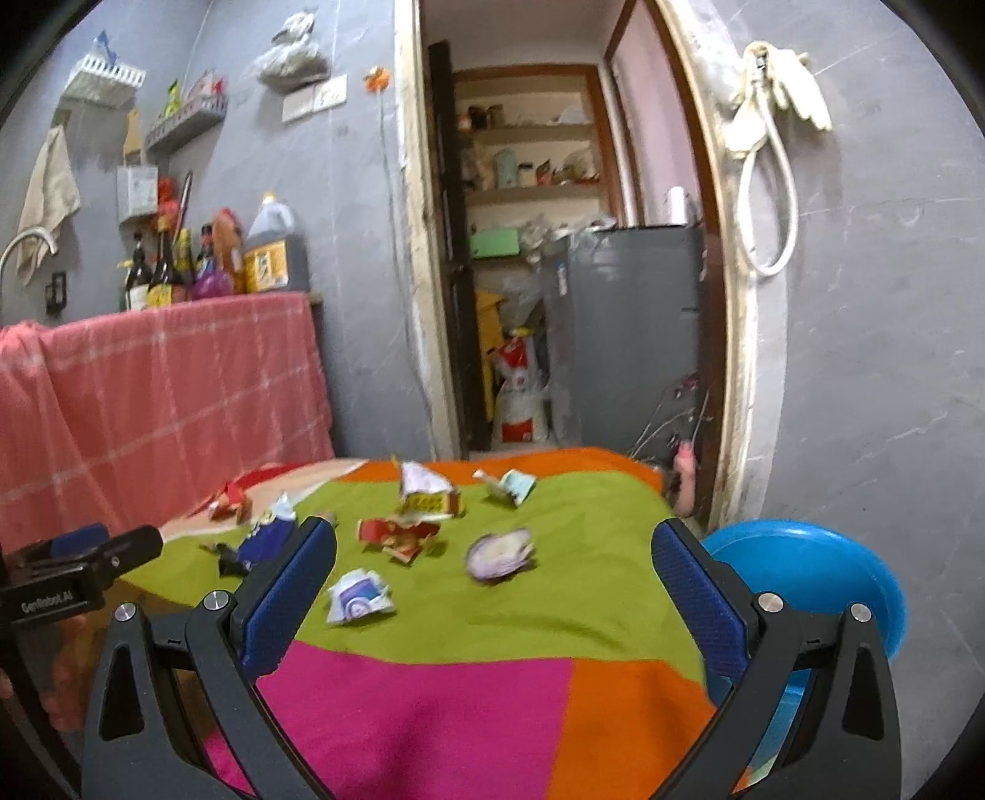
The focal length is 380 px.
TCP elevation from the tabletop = 3.7 inches
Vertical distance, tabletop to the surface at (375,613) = 0.0 inches
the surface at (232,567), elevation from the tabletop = 0.8 inches
